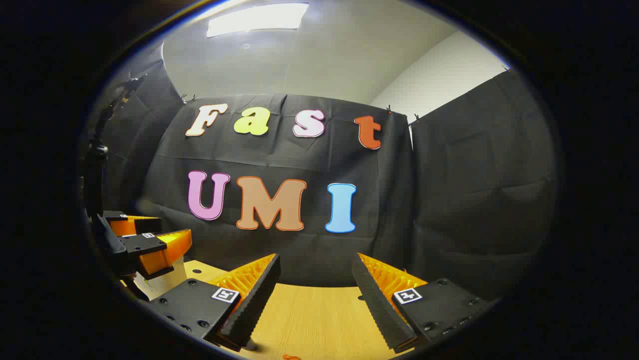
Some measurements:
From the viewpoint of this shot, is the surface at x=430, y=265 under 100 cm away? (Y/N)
Y.
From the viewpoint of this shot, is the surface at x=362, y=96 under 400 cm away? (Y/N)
Y.
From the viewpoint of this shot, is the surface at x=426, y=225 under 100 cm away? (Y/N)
Y.
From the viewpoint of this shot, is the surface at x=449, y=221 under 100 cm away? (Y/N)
Y.
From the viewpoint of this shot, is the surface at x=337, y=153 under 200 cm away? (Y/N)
Y.
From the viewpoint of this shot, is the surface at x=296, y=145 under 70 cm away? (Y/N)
N.
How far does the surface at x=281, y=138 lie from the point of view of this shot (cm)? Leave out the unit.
89.0
